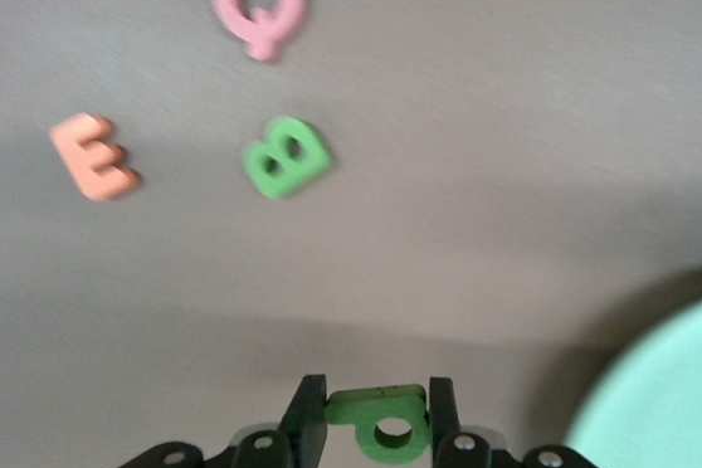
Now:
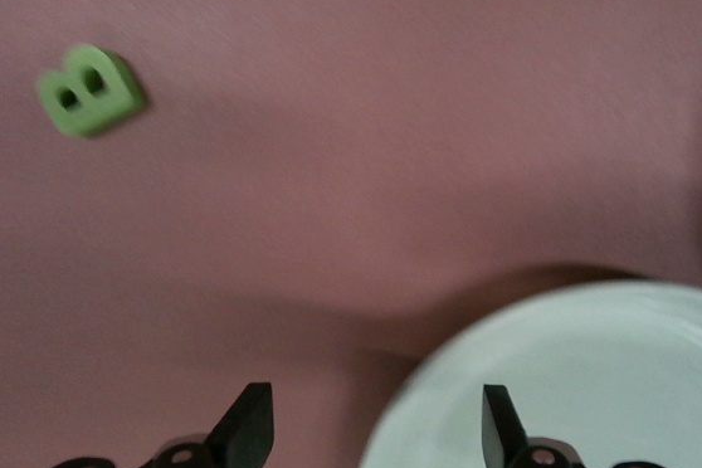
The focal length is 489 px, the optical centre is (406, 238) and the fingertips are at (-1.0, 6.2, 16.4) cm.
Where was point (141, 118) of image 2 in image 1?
[332, 175]
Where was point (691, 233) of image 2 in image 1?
out of view
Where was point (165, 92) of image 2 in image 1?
[351, 150]
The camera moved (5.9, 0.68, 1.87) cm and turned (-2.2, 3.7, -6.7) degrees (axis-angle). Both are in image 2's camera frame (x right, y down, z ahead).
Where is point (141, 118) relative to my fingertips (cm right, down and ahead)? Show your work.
In image 1: (332, 175)
Lens distortion: small
Corrected for the turn = (332, 175) rotated by (2.2, -3.7, 6.7) degrees = (308, 145)
Disparity in x = 308 - 141 = 167 px
Pixels from centre = 308 - 406 = -98 px
Depth = (focal length × move right - pixels from centre × move ahead) / disparity = (489 × 5.9 - (-98) × 1.87) / 167 = (2885.1 - (-183.26)) / 167 = 3068.36 / 167 = 18.4 cm
Right of the camera ≈ -10.1 cm
Down from the camera ≈ -4.6 cm
Offset = (right, down, depth) - fingertips = (-10.1, -4.6, 18.4) - (-1.0, 6.2, 16.4) = (-9.1, -10.8, 2.0) cm
If I closed now, would that point be between the fingertips? no
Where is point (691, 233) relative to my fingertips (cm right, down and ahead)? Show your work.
In image 1: out of view, so can't triangulate
Estimated depth ≈ 19.2 cm
Right of the camera = (x - centre x) × depth / focal length = (691 - 406) × 19.2 / 489 = 11.2 cm
Down from the camera = (y - centre y) × depth / focal length = (233 - 238) × 19.2 / 489 = -0.2 cm
Offset = (right, down, depth) - fingertips = (11.2, -0.2, 19.2) - (-1.0, 6.2, 16.4) = (12.2, -6.4, 2.8) cm
If I closed now, would that point be between the fingertips? no
